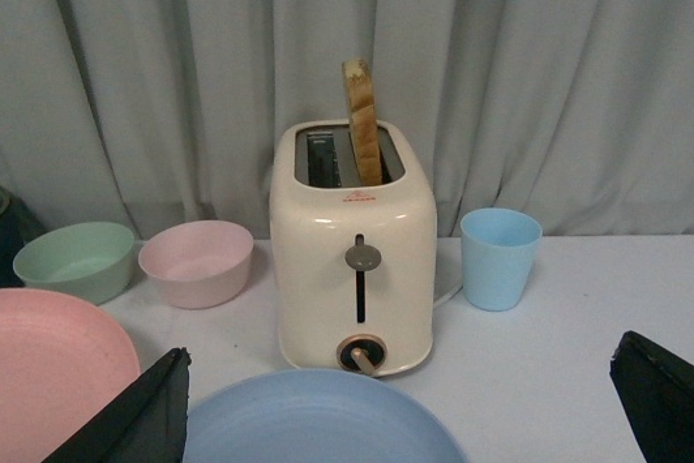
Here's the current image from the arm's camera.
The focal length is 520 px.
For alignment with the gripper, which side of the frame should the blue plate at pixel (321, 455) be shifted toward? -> right
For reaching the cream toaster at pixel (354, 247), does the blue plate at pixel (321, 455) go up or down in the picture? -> up
